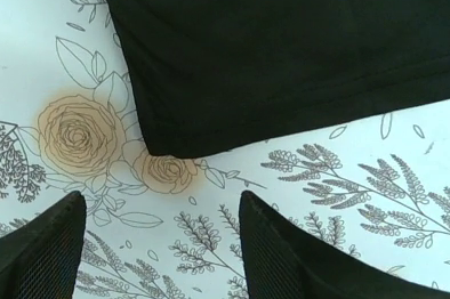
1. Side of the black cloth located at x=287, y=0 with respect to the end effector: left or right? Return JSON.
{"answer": "right"}
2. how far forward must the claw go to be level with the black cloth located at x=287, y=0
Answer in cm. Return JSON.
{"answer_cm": 6.8}
